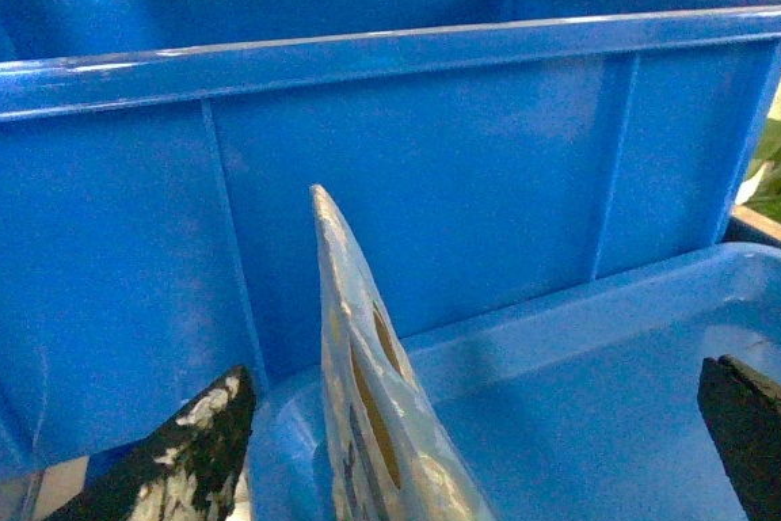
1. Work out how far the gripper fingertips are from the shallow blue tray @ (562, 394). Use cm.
20.4cm.
